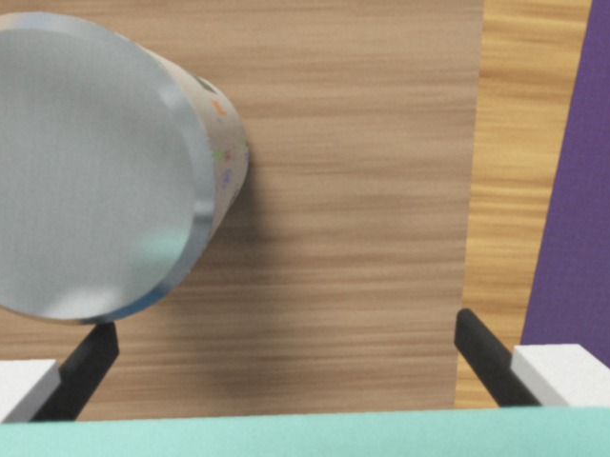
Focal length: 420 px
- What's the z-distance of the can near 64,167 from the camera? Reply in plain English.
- In camera coordinates, the can near 64,167 has a depth of 93 millimetres.
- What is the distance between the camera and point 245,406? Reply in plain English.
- From the viewpoint of this photo, point 245,406 is 238 millimetres away.
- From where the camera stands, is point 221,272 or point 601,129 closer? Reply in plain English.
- From the camera's viewpoint, the closer of point 221,272 and point 601,129 is point 221,272.
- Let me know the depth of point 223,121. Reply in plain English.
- The camera is separated from point 223,121 by 135 millimetres.
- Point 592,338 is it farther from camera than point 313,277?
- Yes.
